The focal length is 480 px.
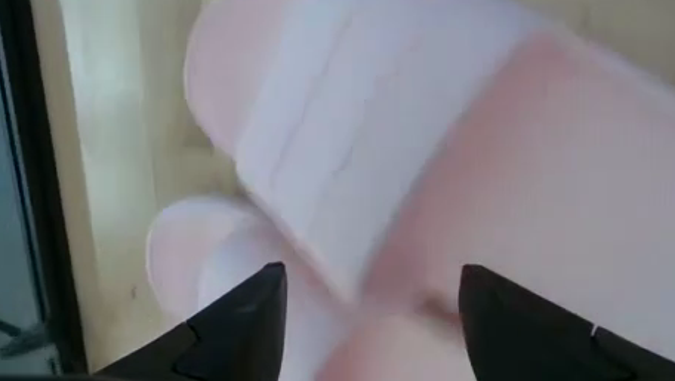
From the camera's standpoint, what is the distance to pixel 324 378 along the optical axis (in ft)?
0.536

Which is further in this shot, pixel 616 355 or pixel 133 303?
pixel 133 303

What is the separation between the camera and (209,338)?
0.229ft

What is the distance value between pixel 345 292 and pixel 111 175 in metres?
0.210

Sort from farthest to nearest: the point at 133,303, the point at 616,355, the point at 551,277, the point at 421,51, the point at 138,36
the point at 133,303, the point at 138,36, the point at 551,277, the point at 421,51, the point at 616,355

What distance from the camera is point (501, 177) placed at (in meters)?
0.149

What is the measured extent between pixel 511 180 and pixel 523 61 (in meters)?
0.037

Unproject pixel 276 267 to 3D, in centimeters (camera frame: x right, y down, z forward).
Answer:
(-1.3, 1.7, 10.4)

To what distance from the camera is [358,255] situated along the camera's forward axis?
5.52 inches

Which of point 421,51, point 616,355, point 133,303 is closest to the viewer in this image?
point 616,355

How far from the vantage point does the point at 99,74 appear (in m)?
0.280

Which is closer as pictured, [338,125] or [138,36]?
[338,125]

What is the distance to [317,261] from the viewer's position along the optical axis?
15.3 centimetres

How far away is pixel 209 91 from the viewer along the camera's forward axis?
0.209 metres

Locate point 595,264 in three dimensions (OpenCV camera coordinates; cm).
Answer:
(7.9, 2.3, 14.7)

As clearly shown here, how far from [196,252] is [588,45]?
0.611 ft

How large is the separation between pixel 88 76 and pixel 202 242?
0.136 meters

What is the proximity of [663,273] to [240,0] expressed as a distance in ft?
0.572

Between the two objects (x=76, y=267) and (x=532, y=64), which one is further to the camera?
(x=76, y=267)

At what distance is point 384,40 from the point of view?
0.441 feet

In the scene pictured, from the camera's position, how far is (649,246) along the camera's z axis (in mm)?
139

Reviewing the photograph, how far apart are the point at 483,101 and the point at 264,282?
0.248 feet

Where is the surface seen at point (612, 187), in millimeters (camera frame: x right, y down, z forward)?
(81, -1, 141)
